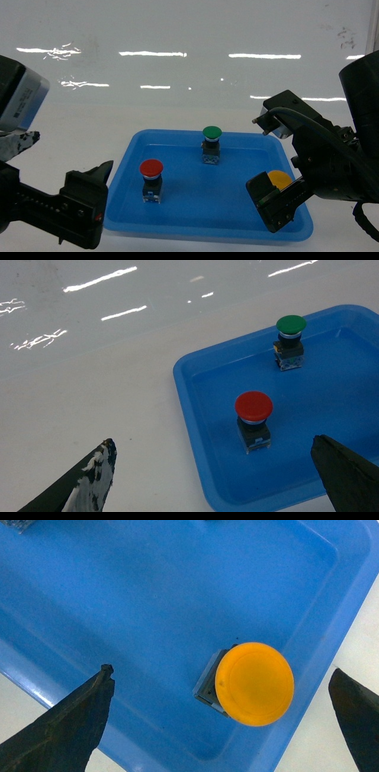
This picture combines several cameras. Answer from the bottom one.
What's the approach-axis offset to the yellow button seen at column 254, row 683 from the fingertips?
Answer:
0.5 in
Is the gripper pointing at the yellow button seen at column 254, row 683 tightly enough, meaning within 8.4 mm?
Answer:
No
